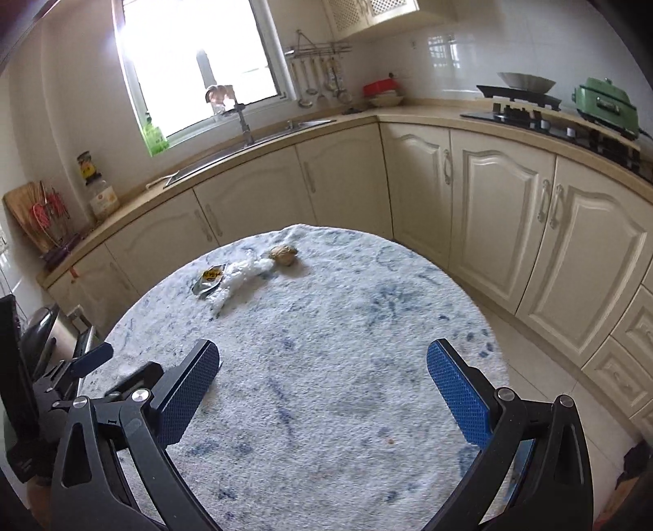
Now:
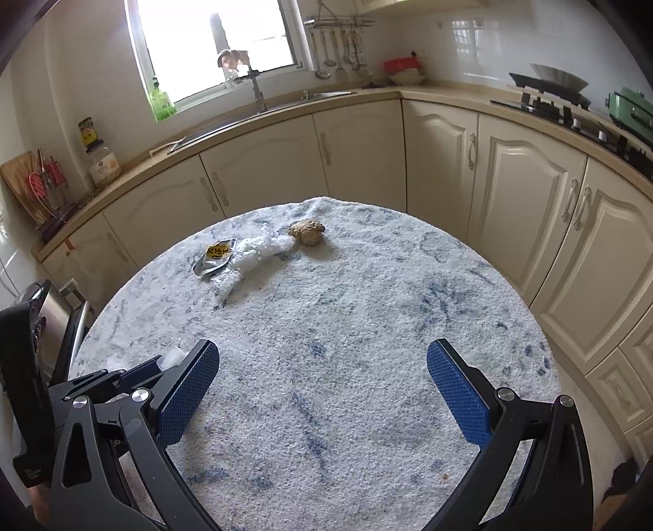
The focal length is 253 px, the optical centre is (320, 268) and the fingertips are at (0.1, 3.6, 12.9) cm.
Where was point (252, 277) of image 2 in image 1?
[239, 293]
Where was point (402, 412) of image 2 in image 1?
[353, 389]
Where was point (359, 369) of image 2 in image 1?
[320, 357]
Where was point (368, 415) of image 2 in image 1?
[325, 391]
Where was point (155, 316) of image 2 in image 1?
[161, 329]
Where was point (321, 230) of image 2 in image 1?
[294, 252]
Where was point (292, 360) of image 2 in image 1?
[269, 353]
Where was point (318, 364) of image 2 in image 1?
[288, 355]
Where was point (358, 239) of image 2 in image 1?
[325, 257]
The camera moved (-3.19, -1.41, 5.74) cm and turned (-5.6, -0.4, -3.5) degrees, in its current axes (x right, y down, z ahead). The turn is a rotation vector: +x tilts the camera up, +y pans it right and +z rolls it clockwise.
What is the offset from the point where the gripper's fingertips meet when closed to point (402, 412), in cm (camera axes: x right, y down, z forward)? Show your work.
Match in image 1: (353, 389)
Lens distortion: too large to triangulate
Estimated depth ≈ 14.2 cm
Right of the camera ≈ 5.5 cm
Down from the camera ≈ 9.6 cm
From the fingertips = (right, down, depth) - fingertips = (5.5, 9.6, 14.2) - (0.1, 3.6, 12.9) = (5.4, 6.0, 1.3) cm
Between the fingers? no
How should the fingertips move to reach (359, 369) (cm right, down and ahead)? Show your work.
Match in image 1: (320, 357)
Lens distortion: too large to triangulate
Estimated depth ≈ 17.3 cm
Right of the camera ≈ 2.9 cm
Down from the camera ≈ 7.4 cm
From the fingertips = (right, down, depth) - fingertips = (2.9, 7.4, 17.3) - (0.1, 3.6, 12.9) = (2.8, 3.8, 4.4) cm
Between the fingers? no
